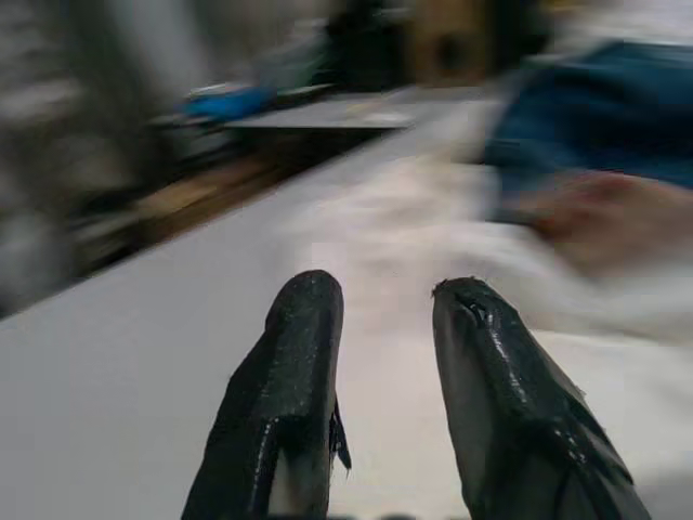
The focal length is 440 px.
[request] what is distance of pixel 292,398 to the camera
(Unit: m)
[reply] That's 0.06m.
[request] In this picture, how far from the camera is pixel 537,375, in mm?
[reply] It's roughly 64mm from the lens.
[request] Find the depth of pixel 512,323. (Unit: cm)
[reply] Maybe 7cm.
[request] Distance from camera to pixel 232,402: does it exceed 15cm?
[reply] no
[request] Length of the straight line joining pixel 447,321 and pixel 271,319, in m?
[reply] 0.03m
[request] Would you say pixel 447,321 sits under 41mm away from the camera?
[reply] no
